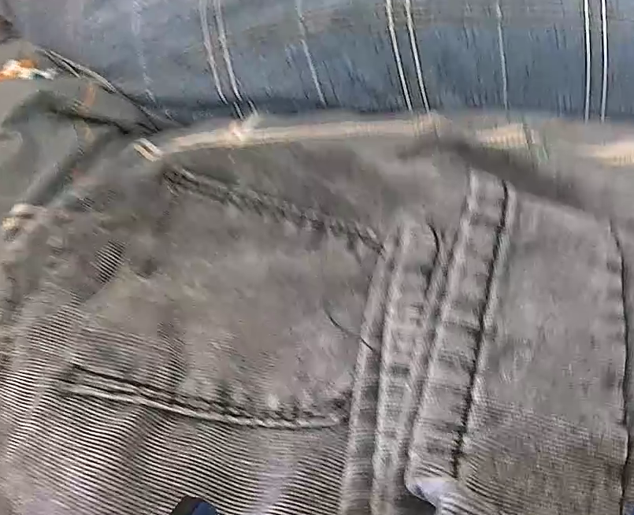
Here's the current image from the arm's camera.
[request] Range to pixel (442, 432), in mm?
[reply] 115 millimeters
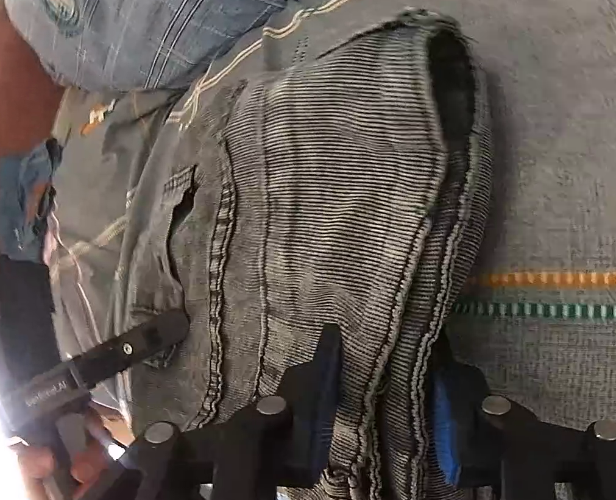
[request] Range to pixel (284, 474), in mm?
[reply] 74 millimeters
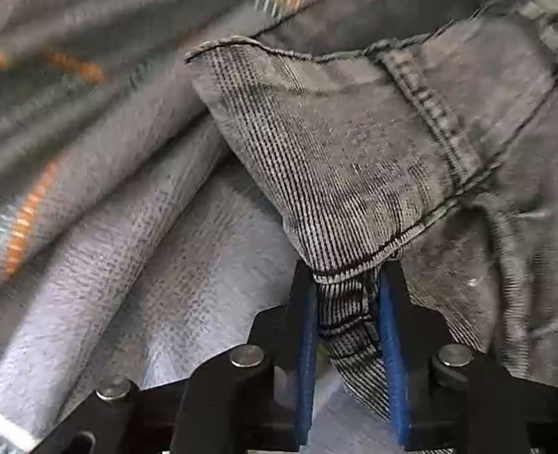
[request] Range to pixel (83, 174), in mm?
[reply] 103 millimeters
